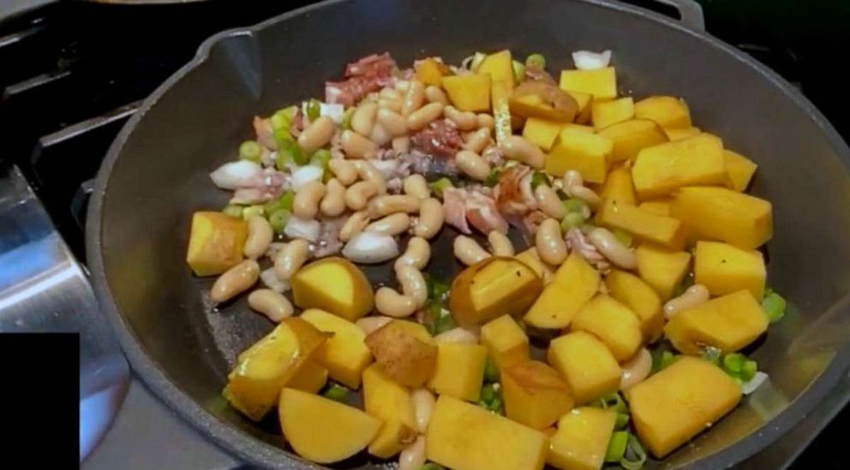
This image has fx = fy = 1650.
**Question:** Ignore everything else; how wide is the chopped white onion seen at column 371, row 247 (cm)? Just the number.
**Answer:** 1.1

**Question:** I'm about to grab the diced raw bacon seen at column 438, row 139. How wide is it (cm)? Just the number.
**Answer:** 1.5

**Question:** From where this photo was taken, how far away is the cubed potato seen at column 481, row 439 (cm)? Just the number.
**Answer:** 54.2

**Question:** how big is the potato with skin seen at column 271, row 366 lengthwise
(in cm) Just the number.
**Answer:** 3.8

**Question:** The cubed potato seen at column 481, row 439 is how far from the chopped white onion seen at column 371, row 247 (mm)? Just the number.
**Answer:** 106

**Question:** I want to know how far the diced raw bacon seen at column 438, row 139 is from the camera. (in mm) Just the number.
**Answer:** 651

